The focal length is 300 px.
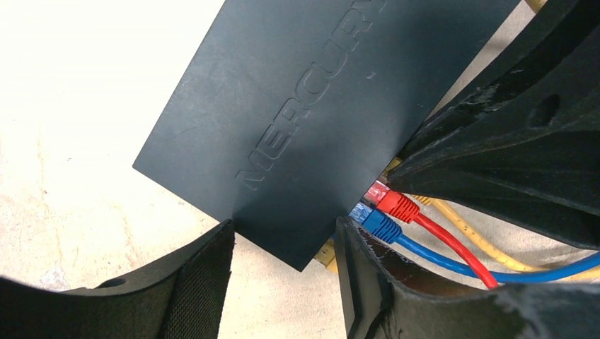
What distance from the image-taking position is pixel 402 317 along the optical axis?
0.06m

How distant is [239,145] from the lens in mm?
141

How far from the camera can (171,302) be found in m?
0.07

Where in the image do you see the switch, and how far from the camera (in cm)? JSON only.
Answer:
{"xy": [305, 106], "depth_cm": 13.6}

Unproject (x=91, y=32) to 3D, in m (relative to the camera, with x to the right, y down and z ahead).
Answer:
(-0.109, -0.071, 0.153)

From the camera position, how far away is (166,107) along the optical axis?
13.8cm

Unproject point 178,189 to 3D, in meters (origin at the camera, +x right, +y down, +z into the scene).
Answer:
(-0.061, 0.008, 0.147)

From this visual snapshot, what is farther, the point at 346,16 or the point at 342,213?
the point at 342,213

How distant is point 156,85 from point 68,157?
64 mm

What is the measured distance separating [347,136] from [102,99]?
0.13 metres

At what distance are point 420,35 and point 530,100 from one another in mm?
60

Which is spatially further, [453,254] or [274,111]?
[453,254]

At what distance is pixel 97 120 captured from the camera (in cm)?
16.2

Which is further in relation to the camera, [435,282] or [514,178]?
[514,178]

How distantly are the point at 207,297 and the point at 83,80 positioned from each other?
0.14 metres

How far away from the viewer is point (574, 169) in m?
0.10

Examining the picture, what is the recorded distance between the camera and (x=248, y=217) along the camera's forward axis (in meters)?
0.15

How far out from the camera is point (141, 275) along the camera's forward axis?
0.256ft
